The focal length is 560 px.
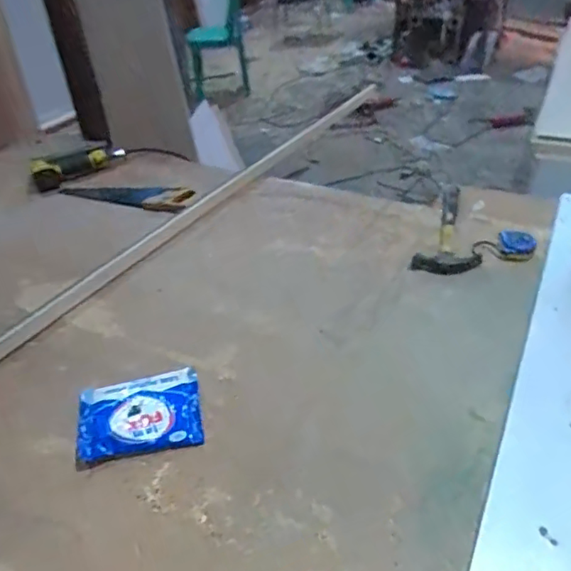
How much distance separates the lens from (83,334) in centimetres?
102.2

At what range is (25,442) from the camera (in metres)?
0.824

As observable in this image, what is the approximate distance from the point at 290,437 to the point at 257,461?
0.197ft

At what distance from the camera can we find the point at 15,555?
691 millimetres

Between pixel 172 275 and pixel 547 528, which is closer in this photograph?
pixel 547 528

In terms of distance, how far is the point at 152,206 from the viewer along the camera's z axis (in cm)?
139.2

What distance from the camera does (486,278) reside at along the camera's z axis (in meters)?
1.051

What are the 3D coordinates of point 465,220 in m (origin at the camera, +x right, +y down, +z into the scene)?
(0.404, -0.146, 1.257)

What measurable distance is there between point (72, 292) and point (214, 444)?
1.489ft

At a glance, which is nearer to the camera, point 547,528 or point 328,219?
point 547,528

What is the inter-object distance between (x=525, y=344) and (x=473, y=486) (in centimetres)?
27.2

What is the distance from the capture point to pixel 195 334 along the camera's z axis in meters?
1.003

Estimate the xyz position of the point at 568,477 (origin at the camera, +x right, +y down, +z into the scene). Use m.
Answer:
(0.360, 0.244, 0.713)

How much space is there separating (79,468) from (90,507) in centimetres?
6.8

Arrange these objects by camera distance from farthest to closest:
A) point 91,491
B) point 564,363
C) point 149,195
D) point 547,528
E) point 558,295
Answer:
point 149,195 > point 558,295 > point 564,363 > point 91,491 > point 547,528

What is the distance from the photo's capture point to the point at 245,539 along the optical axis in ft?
2.315

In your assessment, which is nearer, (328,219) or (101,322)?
(101,322)

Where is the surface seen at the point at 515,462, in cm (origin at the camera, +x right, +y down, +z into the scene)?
(30.3, 23.4, 74.0)

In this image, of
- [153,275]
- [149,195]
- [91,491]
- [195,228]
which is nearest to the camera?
[91,491]

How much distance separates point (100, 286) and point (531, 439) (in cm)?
82.4

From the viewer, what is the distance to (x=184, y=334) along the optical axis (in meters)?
1.010

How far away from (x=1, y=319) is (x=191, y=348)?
40.5cm

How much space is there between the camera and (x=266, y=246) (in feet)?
4.002
